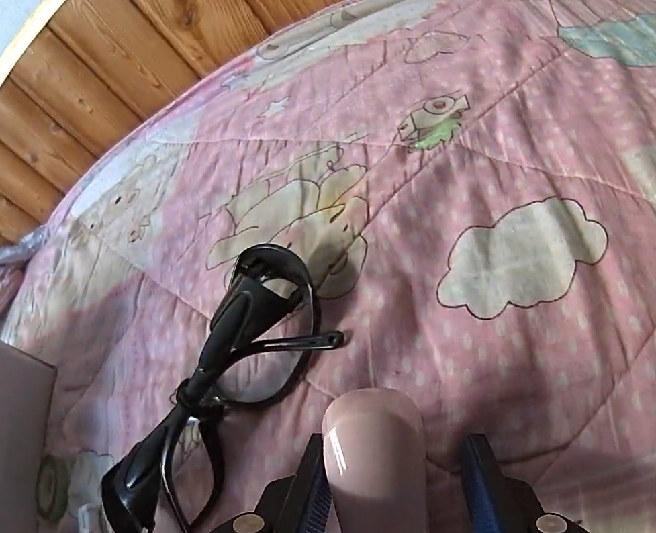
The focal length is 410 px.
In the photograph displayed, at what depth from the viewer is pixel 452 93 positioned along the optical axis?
0.700 feet

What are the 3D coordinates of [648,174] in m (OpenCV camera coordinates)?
(0.124, -0.044, 0.127)

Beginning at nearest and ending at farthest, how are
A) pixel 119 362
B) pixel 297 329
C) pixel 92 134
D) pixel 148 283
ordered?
1. pixel 297 329
2. pixel 119 362
3. pixel 148 283
4. pixel 92 134

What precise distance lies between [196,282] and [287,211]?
0.067 m

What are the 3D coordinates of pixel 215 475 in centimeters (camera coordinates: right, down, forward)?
(-5.0, 8.4, 15.2)

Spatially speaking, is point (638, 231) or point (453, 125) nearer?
point (638, 231)

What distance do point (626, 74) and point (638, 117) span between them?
41mm

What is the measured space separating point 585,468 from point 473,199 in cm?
11.3

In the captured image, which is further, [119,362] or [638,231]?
[119,362]

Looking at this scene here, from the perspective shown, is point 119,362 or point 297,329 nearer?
point 297,329

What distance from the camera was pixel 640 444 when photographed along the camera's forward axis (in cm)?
8.4

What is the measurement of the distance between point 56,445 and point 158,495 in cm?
17.6

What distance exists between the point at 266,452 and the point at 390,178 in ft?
0.438

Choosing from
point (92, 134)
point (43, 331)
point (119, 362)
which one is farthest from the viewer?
point (92, 134)

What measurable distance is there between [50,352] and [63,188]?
298mm

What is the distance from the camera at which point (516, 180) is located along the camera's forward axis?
157 mm

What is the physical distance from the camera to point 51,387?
289mm

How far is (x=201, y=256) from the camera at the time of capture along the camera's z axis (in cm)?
24.6

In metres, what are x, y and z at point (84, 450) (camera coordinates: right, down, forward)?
(-0.166, 0.109, 0.218)

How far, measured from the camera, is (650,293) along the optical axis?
10.5 cm

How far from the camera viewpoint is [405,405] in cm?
9.6

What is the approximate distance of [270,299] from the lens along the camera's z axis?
0.158 m

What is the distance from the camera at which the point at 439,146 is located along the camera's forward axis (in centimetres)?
19.1
